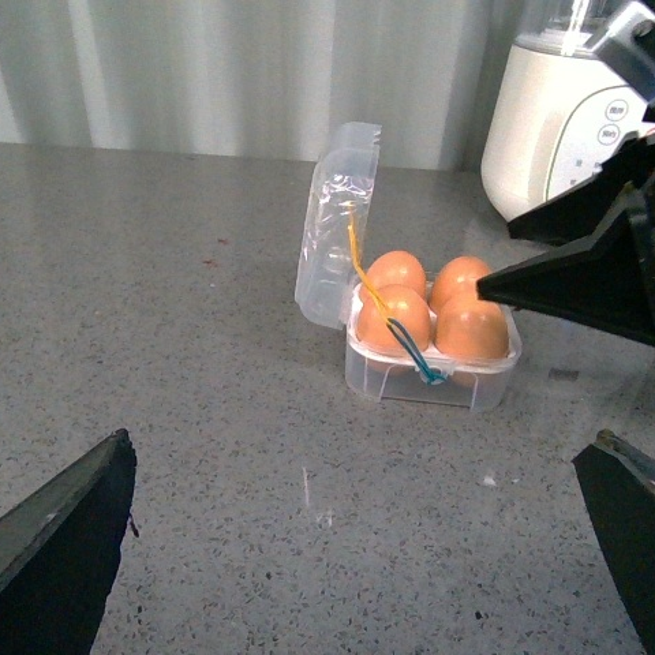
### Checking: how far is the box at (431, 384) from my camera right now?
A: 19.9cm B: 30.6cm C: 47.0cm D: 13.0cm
B

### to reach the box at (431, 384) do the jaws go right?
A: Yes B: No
A

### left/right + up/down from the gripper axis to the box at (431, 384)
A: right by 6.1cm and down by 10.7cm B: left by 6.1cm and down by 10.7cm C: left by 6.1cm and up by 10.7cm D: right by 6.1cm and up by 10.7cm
A

